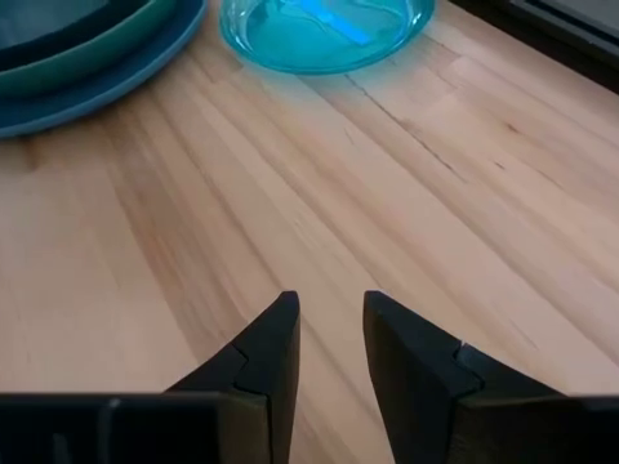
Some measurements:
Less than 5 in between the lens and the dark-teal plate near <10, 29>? No
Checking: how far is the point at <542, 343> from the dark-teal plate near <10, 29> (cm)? approx 44.9 cm
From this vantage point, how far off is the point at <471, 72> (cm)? About 27.3 cm.
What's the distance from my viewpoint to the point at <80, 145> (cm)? Roughly 27.2 cm.
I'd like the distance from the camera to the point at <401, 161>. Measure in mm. Its depth is about 239 mm.
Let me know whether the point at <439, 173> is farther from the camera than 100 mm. Yes
